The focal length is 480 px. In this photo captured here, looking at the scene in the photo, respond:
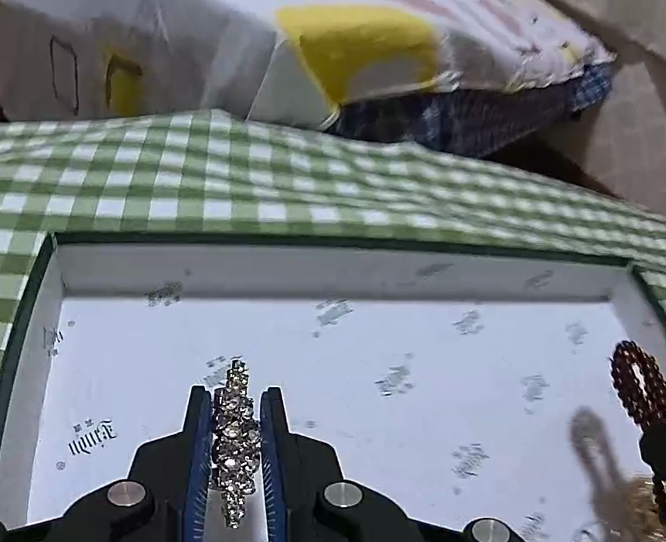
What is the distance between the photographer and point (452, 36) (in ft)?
1.669

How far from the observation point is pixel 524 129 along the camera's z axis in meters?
0.967

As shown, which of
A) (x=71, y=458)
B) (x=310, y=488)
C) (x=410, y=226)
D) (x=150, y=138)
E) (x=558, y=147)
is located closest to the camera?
(x=310, y=488)

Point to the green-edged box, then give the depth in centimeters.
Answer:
(392, 256), 22.0 centimeters

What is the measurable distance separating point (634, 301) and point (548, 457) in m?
0.135

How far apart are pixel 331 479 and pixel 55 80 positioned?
28.93 inches

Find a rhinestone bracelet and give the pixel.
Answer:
(235, 444)

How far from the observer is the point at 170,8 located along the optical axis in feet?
1.268

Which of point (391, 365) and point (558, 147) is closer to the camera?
point (391, 365)

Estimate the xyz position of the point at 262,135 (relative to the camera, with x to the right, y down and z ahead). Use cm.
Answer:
(-4.9, -10.0, 33.8)

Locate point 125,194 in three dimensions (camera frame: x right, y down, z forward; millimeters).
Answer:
(-113, -43, 242)

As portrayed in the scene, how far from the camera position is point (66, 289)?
18.8 cm

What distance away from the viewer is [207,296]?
0.208m

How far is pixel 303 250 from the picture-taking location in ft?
0.674

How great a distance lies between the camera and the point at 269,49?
0.341 meters

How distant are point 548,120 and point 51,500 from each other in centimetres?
125.6

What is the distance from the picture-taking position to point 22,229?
208 millimetres

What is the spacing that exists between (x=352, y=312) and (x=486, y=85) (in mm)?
562

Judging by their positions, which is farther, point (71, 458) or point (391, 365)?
point (391, 365)
